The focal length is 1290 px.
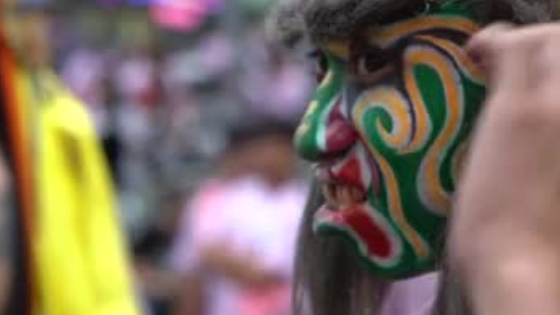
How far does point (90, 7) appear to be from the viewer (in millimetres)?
32366

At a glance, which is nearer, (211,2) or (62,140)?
(62,140)

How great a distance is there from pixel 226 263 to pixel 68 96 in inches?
58.8

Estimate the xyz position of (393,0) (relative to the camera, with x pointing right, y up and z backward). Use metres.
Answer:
(0.12, 0.16, -1.31)

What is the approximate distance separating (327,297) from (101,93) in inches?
460

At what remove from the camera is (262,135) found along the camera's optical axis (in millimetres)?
4901

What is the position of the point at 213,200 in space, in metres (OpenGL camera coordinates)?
(-0.25, -0.16, -4.82)

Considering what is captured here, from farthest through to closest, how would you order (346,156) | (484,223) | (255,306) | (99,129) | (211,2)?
1. (211,2)
2. (99,129)
3. (255,306)
4. (346,156)
5. (484,223)

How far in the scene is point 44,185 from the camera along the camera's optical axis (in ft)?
9.10

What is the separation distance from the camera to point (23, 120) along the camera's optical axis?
2826 millimetres

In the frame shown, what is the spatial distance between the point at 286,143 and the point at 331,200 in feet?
11.3

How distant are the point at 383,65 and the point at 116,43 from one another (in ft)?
96.8

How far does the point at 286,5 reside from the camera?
158 cm

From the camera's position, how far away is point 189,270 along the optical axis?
16.0ft

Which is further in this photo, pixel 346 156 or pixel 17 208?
pixel 17 208

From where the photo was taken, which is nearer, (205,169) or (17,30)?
(17,30)

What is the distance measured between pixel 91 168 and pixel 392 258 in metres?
1.68

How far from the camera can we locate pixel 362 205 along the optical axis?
1.38 metres

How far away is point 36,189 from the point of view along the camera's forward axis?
275cm

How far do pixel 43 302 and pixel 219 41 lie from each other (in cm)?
2260

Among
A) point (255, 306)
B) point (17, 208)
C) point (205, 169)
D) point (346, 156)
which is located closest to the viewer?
point (346, 156)

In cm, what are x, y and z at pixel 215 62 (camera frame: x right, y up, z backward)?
(-117, 171, -2321)

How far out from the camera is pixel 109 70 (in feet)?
46.1
